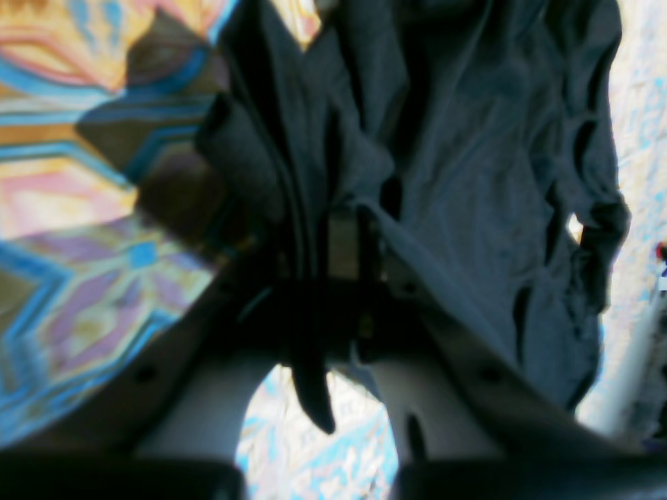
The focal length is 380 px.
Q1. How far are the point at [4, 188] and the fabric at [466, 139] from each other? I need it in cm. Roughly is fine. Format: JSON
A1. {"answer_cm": 19}

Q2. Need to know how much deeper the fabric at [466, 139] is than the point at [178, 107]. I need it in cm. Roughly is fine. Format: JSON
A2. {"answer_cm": 8}

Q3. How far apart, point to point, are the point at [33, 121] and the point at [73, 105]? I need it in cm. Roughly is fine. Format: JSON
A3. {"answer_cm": 1}

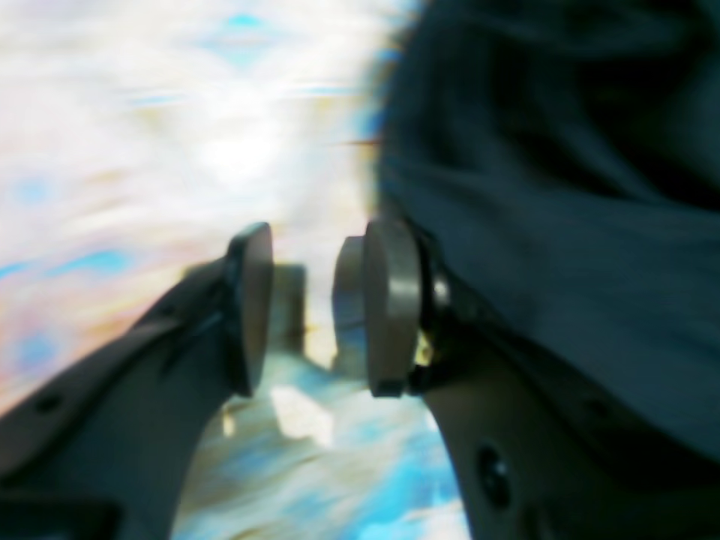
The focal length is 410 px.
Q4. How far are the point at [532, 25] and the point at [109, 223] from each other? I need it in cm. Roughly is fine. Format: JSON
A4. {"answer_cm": 15}

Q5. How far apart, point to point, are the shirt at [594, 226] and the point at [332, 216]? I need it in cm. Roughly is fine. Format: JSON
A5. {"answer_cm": 9}

